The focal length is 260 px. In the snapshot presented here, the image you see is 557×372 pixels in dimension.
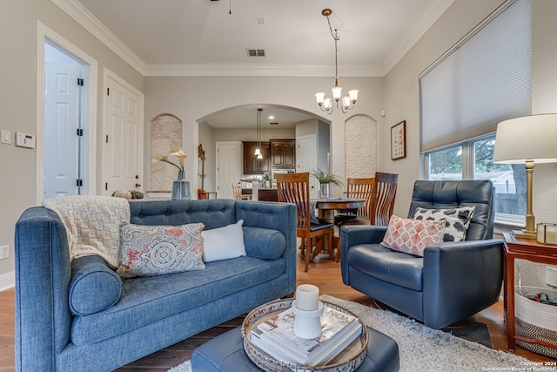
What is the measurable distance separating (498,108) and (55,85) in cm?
484

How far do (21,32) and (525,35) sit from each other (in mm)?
4358

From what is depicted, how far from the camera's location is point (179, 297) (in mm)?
1320

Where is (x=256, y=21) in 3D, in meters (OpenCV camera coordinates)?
(-0.29, -2.12, 3.35)

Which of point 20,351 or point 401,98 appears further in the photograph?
point 401,98

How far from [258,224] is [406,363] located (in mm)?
1277

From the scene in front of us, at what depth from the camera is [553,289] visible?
5.50 ft

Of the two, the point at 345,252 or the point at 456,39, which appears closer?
the point at 345,252

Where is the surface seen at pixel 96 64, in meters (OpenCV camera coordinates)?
(-2.47, -1.64, 3.51)

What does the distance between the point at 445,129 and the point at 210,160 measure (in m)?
6.33

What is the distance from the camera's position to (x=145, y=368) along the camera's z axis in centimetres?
135

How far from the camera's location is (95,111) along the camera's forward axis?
3492 millimetres

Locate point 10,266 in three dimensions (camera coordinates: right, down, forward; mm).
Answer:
(-2525, 753, 2439)

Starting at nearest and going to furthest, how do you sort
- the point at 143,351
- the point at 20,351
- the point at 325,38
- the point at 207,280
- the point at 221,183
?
1. the point at 20,351
2. the point at 143,351
3. the point at 207,280
4. the point at 325,38
5. the point at 221,183

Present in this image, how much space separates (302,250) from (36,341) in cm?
280

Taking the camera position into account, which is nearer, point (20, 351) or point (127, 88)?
point (20, 351)

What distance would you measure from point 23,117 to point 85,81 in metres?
1.16

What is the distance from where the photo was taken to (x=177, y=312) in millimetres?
1327

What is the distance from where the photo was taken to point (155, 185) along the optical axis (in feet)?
15.5

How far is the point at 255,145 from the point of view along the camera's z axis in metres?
8.05

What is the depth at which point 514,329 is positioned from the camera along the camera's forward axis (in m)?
1.48

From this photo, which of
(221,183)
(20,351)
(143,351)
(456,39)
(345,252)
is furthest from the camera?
(221,183)

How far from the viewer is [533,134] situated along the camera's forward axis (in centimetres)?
149
